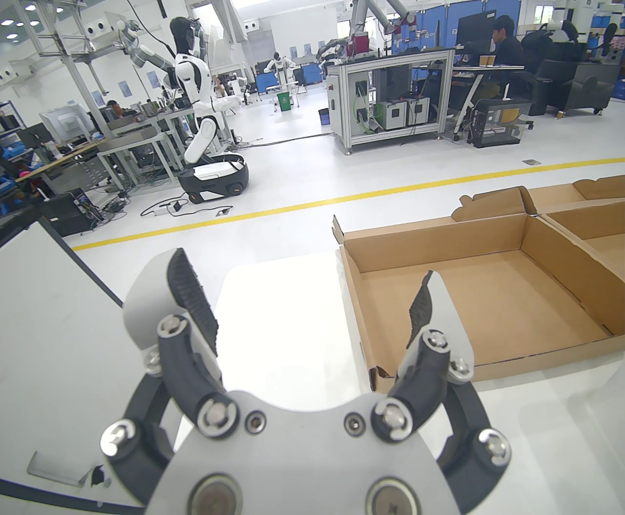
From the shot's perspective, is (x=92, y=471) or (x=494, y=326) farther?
(x=92, y=471)

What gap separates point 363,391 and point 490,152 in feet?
9.707

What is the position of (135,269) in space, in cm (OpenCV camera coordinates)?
(-132.5, 7.0, 178.5)

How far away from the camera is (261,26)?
5.305 m

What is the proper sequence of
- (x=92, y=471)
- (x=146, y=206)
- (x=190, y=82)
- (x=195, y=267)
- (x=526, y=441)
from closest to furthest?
(x=526, y=441), (x=92, y=471), (x=195, y=267), (x=190, y=82), (x=146, y=206)

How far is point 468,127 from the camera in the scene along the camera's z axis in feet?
8.157

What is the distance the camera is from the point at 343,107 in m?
2.543

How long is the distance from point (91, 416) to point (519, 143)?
3.653m

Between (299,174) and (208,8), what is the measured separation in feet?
18.421

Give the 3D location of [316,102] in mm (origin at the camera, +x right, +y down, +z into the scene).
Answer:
(286, -3911, 5648)

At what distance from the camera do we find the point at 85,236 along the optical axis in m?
2.405

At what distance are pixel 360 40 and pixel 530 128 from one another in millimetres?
2261

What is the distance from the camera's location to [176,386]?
0.066 m

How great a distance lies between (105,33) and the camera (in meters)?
2.768

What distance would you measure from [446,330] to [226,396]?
79 mm

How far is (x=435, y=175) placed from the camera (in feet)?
6.841

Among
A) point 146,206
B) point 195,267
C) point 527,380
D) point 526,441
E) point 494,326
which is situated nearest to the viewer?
point 526,441

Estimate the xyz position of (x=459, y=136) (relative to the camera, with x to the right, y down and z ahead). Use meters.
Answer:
(1.781, -1.438, 2.603)

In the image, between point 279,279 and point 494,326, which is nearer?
point 494,326

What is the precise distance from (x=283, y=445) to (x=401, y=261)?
0.395 metres

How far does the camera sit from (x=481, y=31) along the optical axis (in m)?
2.009

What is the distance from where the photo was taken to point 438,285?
10.4cm

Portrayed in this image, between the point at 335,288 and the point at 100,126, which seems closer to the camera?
the point at 335,288
